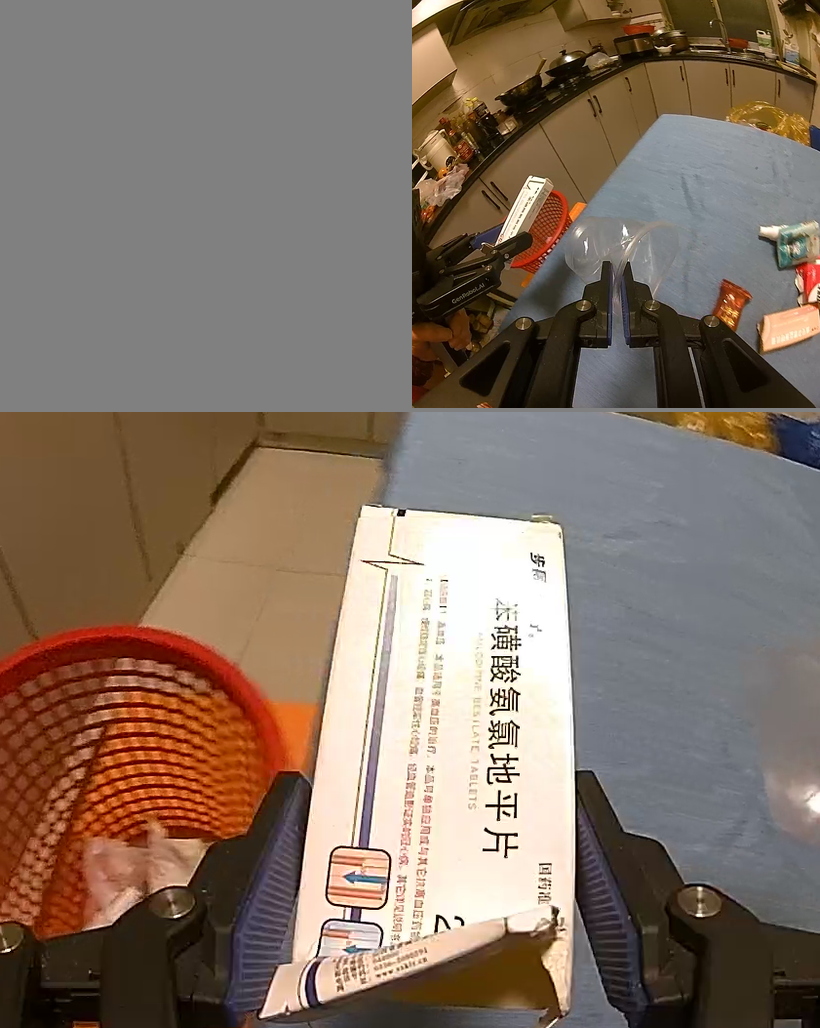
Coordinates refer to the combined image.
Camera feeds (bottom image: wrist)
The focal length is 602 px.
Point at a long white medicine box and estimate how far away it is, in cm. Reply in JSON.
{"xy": [449, 722], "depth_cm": 11.3}
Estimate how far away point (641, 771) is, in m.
0.27
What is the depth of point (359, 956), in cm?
7.7
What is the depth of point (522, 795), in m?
0.10
